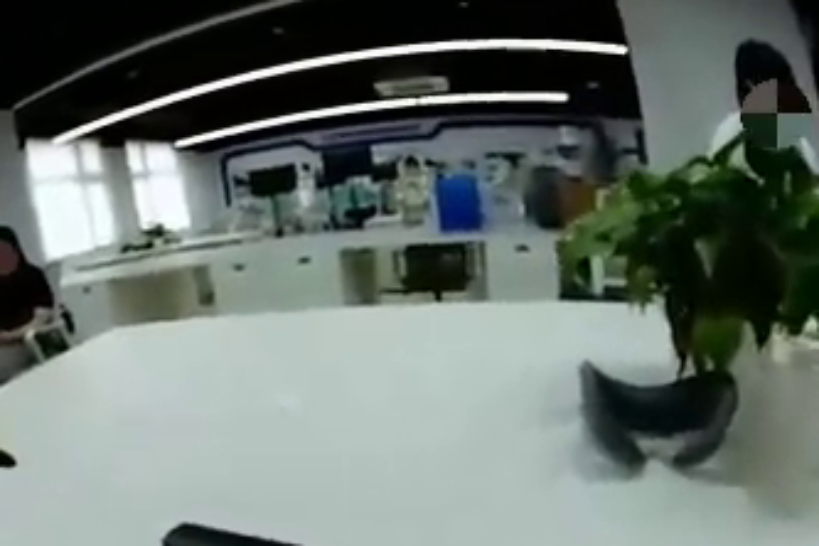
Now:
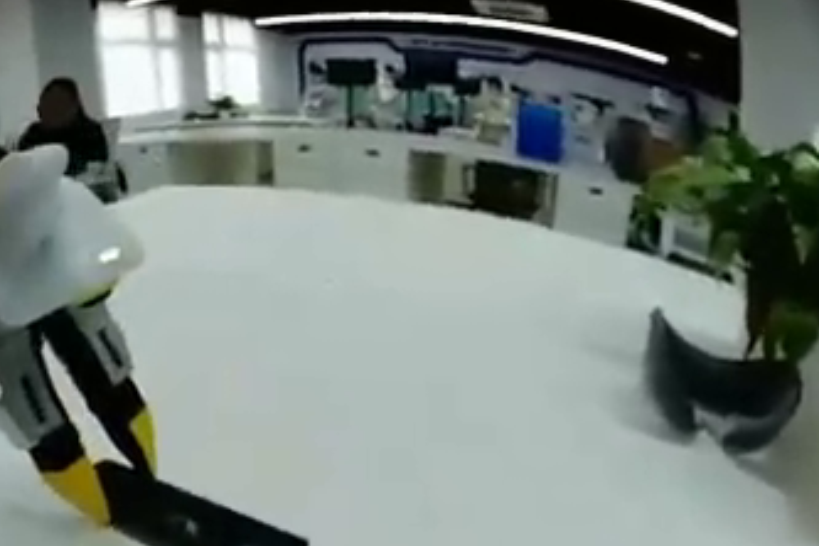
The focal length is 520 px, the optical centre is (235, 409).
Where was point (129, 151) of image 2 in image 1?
[72, 293]
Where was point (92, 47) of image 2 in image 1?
[25, 190]
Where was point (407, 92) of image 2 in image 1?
[328, 189]
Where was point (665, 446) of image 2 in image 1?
[614, 484]
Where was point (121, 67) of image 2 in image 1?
[55, 207]
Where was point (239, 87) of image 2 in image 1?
[169, 213]
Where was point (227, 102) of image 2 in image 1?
[159, 229]
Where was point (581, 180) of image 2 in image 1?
[506, 240]
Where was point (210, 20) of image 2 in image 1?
[133, 149]
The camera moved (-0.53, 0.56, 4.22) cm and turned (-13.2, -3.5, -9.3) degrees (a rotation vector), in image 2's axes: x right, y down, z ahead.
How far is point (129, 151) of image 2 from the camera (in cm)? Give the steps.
Same point in image 1: (72, 293)
Lens distortion: too large to triangulate
Depth by eye: about 294.2 cm
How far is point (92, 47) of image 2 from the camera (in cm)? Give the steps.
Same point in image 1: (25, 190)
Lens distortion: too large to triangulate
Depth by eye: about 306.1 cm
